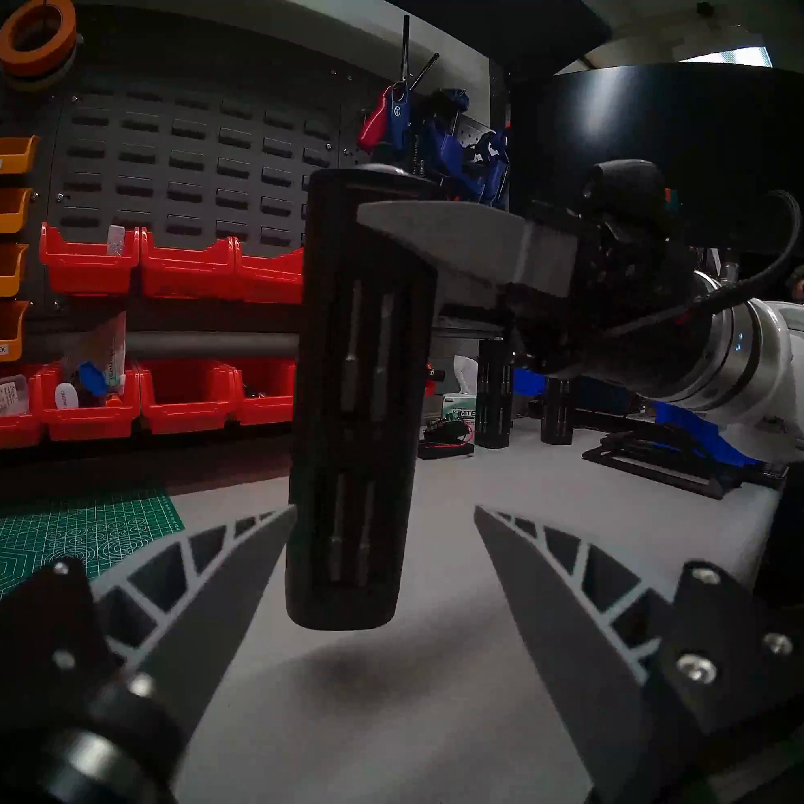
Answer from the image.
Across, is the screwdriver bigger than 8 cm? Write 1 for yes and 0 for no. 0
